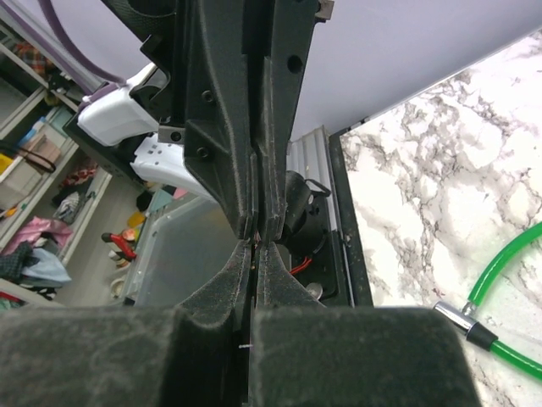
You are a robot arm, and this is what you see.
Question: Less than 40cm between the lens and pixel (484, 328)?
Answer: yes

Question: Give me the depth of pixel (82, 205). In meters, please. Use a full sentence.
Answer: The distance between the lens and pixel (82, 205) is 2.164m.

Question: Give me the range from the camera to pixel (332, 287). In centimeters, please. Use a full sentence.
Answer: Pixel (332, 287) has a depth from the camera of 45.1cm.

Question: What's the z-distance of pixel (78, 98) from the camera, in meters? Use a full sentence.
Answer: From the viewpoint of this photo, pixel (78, 98) is 2.145m away.

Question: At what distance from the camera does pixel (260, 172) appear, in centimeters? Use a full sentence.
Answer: Relative to the camera, pixel (260, 172) sits at a depth of 13.4cm.

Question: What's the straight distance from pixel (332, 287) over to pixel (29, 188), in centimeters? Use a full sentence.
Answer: From pixel (332, 287) to pixel (29, 188) it is 206.0cm.

